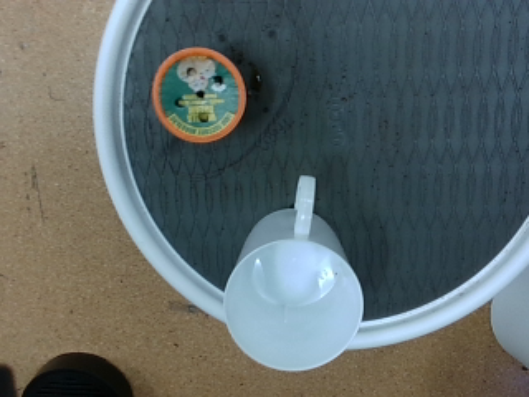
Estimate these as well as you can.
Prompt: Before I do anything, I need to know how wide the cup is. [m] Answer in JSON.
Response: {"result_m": 0.069}

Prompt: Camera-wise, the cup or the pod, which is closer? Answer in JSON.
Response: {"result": "pod"}

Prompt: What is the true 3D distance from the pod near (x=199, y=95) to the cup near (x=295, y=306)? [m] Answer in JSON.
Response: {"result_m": 0.149}

